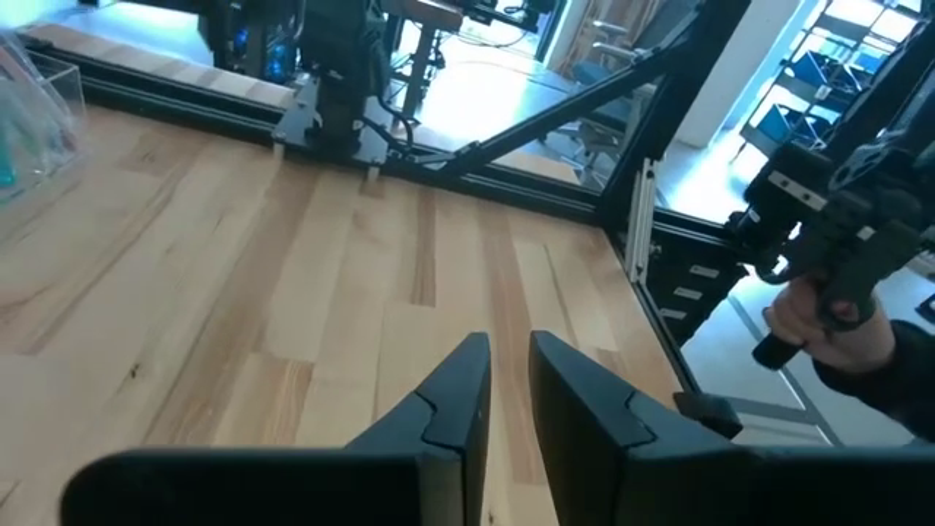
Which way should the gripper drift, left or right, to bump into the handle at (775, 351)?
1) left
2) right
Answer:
2
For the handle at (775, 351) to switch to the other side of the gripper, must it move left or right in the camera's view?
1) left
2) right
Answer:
1
